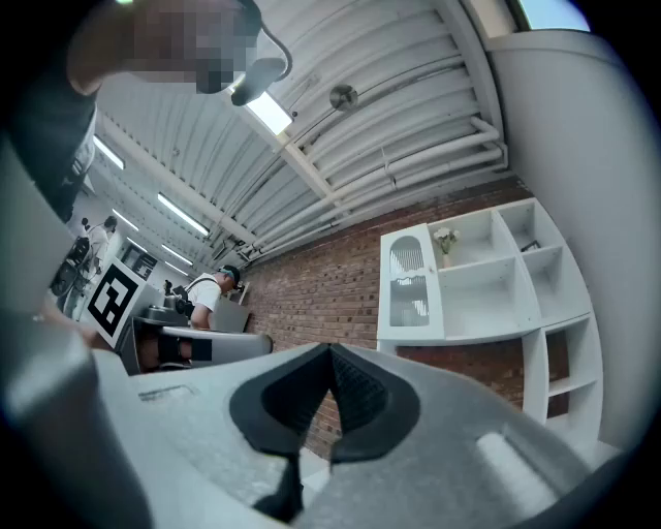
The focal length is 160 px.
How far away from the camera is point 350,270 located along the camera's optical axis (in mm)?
1519

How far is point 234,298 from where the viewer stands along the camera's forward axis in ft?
9.805

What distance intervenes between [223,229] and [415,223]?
12.217 feet

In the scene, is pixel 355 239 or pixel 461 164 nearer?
pixel 461 164

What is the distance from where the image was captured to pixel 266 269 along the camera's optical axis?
281.9 cm

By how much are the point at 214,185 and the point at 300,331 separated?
106.42 inches

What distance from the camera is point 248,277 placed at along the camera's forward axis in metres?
3.240

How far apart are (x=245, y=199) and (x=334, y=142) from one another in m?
1.747

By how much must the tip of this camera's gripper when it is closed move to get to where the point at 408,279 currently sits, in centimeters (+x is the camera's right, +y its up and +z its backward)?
(40.8, -3.0, -65.8)

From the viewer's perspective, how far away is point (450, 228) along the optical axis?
2.644ft

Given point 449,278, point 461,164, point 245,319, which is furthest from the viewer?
point 245,319

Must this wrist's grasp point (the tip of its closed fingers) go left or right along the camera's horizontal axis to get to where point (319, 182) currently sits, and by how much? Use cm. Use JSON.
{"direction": "left", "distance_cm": 13.6}

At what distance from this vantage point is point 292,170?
1790mm

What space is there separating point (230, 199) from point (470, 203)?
10.866 feet

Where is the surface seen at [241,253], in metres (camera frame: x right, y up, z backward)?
(-1.942, 0.215, -3.063)

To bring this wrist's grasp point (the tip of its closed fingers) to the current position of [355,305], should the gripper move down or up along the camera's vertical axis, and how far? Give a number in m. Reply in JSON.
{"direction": "down", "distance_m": 0.295}

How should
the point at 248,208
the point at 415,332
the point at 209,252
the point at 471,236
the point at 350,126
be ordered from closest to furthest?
the point at 415,332, the point at 471,236, the point at 350,126, the point at 248,208, the point at 209,252

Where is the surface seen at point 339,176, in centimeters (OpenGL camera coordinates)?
(9.1, 106.7, -175.1)

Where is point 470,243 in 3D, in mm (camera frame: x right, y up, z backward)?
(916, 135, -826)

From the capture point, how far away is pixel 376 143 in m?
1.339

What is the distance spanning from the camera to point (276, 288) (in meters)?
2.219

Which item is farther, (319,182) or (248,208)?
(248,208)

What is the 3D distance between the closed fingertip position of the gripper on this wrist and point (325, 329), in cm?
132.2

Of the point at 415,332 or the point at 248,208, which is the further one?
the point at 248,208

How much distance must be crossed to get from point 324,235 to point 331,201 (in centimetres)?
60.5

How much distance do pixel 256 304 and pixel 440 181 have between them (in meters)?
2.891

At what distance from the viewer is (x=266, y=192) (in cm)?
214.7
